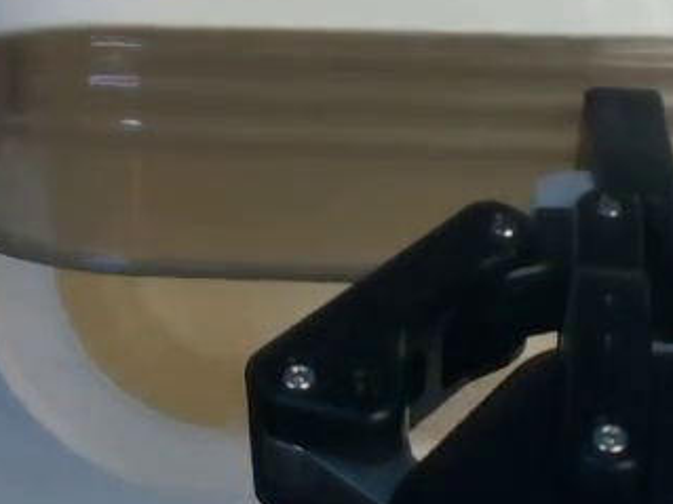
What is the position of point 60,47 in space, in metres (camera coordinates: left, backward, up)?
(0.056, -0.271, 0.041)

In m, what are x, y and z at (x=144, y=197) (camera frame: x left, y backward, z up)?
(0.039, -0.265, 0.011)

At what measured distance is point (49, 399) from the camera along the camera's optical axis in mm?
386

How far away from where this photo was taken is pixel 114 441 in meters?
0.388

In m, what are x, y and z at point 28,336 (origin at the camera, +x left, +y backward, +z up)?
(0.090, -0.386, -0.025)

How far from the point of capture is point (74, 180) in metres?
0.265

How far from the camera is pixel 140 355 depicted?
44.9 centimetres

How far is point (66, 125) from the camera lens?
0.882ft

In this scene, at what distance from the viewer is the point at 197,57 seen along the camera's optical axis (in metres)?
0.270

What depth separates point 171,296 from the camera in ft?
1.695

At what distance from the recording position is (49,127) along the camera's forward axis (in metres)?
0.269

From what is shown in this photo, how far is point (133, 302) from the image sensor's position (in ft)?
1.660

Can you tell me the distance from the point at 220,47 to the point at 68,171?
0.131 ft

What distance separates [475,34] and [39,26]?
90 millimetres

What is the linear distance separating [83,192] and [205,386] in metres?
0.211
